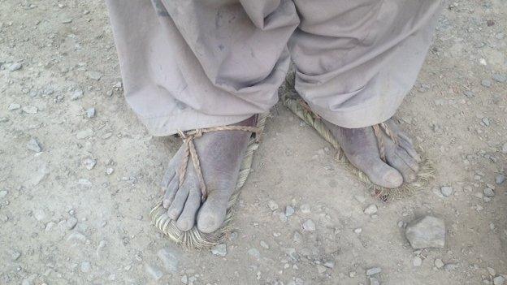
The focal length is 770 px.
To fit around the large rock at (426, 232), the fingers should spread 5.5 cm.
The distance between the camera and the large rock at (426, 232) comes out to 106.1 cm.
